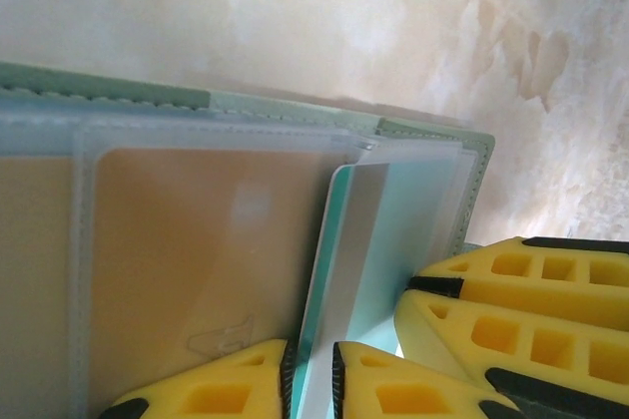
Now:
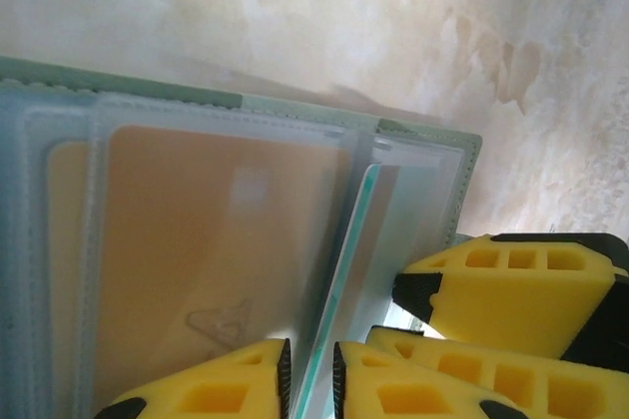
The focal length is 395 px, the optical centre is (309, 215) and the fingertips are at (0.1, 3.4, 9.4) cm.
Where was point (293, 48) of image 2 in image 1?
[286, 34]
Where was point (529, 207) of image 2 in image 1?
[548, 211]
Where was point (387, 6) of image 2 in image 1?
out of view
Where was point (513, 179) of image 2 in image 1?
[533, 182]
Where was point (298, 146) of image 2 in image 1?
[289, 154]
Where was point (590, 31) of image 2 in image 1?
[623, 20]
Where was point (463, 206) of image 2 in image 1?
[473, 213]
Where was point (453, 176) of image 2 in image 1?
[465, 180]
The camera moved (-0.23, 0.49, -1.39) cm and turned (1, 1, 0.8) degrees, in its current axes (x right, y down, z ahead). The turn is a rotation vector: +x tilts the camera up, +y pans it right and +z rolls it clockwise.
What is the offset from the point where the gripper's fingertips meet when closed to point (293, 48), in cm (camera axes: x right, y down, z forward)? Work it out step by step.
Same point in image 1: (286, 34)
Lens distortion: small
Without the rotation = (286, 34) rotated by (-1, -1, -0.8) degrees = (277, 42)
Parallax in x = 277 - 293 = -16 px
Pixels from centre = 277 - 309 = -32 px
Depth = (focal length * move right - pixels from centre * move ahead) / parallax = (395 * (-0.23) - (-32) * (-1.39)) / (-16) = (-90.85 - 44.48) / (-16) = -135.33 / (-16) = 8.5 cm
Right of the camera = (x - centre x) * depth / focal length = (293 - 309) * 8.5 / 395 = -0.3 cm
Down from the camera = (y - centre y) * depth / focal length = (48 - 215) * 8.5 / 395 = -3.6 cm
Offset = (right, down, depth) - fingertips = (-0.3, -3.6, 8.5) - (0.1, 3.4, 9.4) = (-0.4, -7.0, -0.9) cm
If I closed now, would that point be between the fingertips? no
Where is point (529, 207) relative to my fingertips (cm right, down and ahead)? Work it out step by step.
Same point in image 1: (548, 211)
Lens distortion: small
Without the rotation = (548, 211) rotated by (-1, -1, -0.8) degrees = (539, 215)
Parallax in x = 539 - 529 = 10 px
Pixels from centre = 539 - 309 = 230 px
Depth = (focal length * move right - pixels from centre * move ahead) / parallax = (395 * (-0.23) - 230 * (-1.39)) / 10 = (-90.85 - (-319.7)) / 10 = 228.85 / 10 = 22.9 cm
Right of the camera ≈ 12.9 cm
Down from the camera ≈ -0.5 cm
Offset = (right, down, depth) - fingertips = (12.9, -0.5, 22.9) - (0.1, 3.4, 9.4) = (12.8, -3.9, 13.5) cm
If I closed now, would that point be between the fingertips? no
